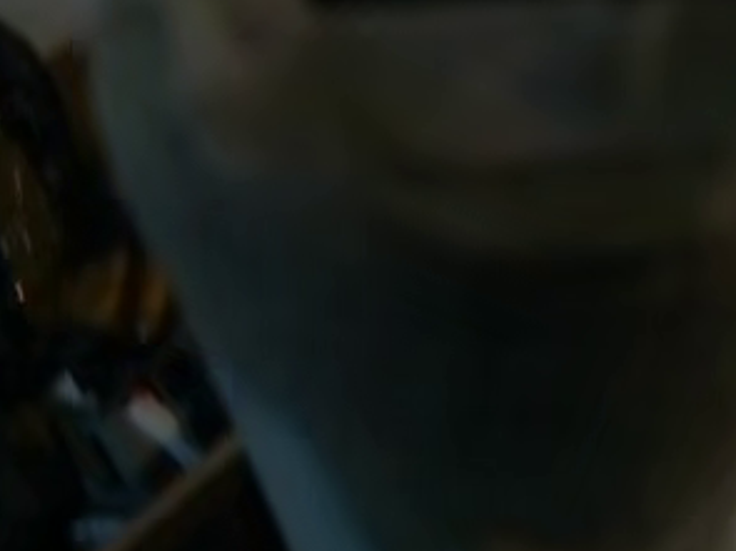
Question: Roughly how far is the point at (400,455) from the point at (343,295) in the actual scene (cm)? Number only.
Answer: 1.6

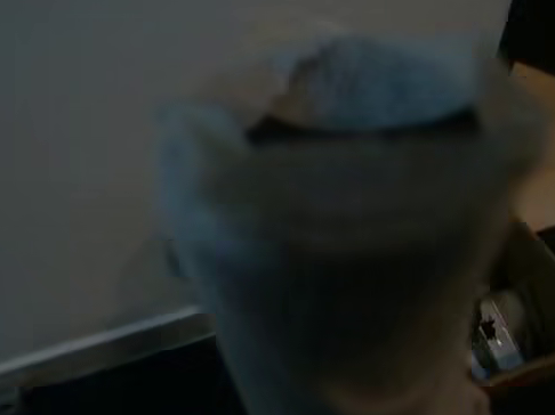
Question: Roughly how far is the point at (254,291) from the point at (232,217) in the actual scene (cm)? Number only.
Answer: 1.5

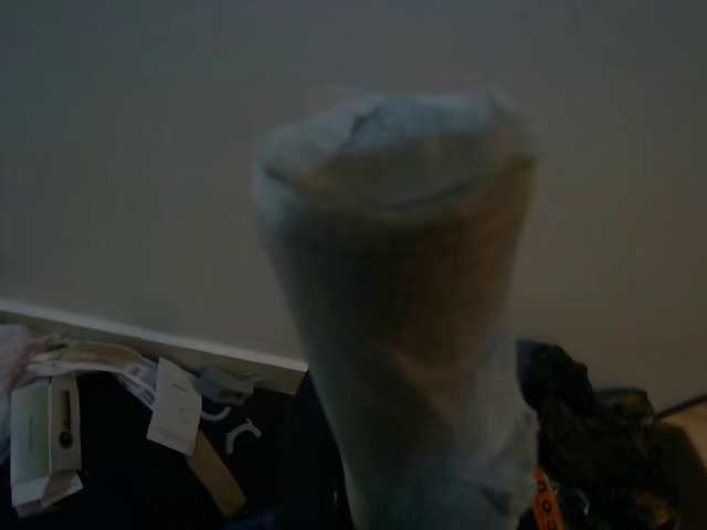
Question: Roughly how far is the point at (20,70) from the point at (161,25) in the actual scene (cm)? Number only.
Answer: 9.0

